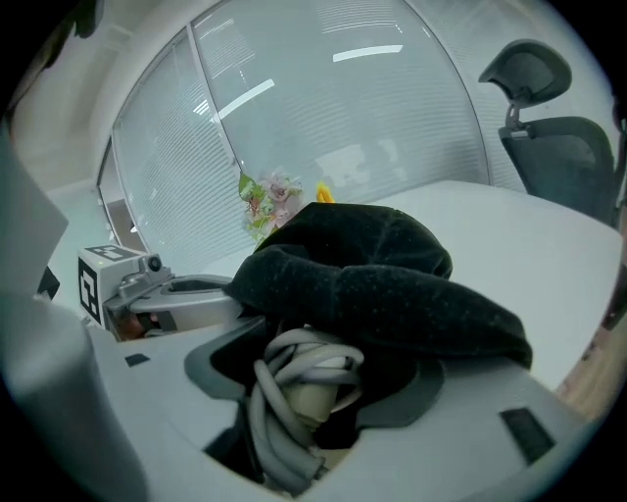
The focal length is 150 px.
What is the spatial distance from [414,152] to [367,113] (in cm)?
23.5

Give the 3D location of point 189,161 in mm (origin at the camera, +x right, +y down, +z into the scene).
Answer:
(-623, -421, 534)

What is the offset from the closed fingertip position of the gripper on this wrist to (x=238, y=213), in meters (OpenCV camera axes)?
(-0.343, -0.204, 0.512)

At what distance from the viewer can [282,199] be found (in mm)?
240

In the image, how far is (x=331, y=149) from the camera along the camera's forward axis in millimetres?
493

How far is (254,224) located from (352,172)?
44.3cm

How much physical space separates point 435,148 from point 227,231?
1002mm

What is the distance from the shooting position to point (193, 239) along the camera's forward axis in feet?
2.328

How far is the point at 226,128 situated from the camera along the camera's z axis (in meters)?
0.470

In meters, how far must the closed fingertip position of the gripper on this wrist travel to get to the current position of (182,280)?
0.149

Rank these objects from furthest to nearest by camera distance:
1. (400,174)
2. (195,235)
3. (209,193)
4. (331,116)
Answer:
(195,235) > (209,193) > (400,174) > (331,116)

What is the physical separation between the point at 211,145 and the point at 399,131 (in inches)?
31.09

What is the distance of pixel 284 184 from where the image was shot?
256 millimetres

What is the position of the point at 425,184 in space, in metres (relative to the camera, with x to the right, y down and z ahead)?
(0.453, -0.252, 0.496)

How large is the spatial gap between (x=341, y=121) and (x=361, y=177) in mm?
230

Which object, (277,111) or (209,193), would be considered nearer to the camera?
(277,111)

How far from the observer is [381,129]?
43.9cm

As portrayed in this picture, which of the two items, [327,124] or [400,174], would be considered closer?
[327,124]

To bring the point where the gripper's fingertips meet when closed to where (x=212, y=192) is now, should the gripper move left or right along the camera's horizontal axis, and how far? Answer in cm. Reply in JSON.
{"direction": "left", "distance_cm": 48.3}

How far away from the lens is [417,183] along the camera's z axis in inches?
19.87

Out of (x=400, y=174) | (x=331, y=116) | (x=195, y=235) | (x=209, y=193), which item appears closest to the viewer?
(x=331, y=116)

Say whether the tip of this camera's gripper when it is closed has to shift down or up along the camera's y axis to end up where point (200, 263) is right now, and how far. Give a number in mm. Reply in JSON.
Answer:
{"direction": "down", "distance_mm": 52}

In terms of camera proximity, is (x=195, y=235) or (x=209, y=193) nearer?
(x=209, y=193)

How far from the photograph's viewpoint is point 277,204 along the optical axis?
0.240 metres

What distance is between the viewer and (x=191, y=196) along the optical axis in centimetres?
60.8

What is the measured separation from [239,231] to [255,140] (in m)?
0.409

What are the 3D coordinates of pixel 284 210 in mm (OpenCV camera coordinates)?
(-53, -62, 247)
